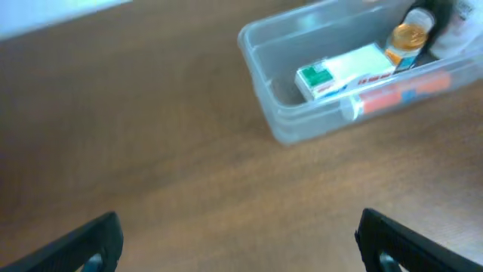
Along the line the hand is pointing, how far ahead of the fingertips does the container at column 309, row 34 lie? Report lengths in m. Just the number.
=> 0.275
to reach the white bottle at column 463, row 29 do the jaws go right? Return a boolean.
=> true
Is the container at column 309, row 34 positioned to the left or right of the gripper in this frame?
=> right
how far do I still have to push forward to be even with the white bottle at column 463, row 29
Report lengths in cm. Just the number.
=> 26.7
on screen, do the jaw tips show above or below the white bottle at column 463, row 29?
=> below
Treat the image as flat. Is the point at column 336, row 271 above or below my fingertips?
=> below
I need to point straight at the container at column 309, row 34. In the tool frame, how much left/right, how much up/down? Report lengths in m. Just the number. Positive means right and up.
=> (0.089, 0.052)
